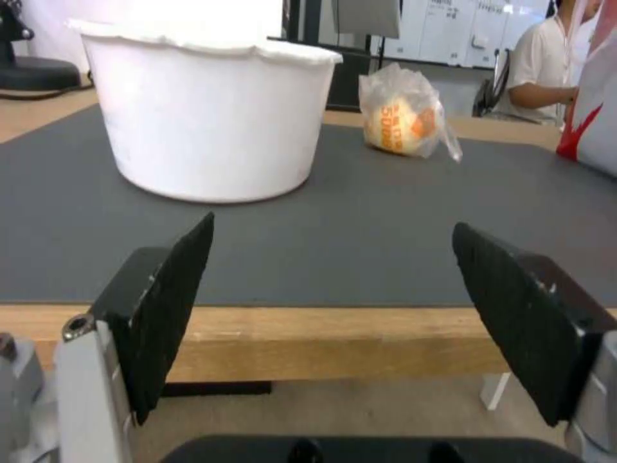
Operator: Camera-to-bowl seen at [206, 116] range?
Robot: About 22.8cm.
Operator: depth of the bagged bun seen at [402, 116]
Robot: I'd say 40.6cm.
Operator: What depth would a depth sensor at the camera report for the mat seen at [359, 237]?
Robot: 25.0cm.
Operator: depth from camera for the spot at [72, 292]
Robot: It's roughly 16.9cm from the lens.
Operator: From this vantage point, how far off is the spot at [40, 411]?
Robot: About 7.1cm from the camera.
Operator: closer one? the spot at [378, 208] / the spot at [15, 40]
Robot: It looks like the spot at [378, 208] is nearer.
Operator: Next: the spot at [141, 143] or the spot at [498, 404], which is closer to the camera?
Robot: The spot at [141, 143], it seems.
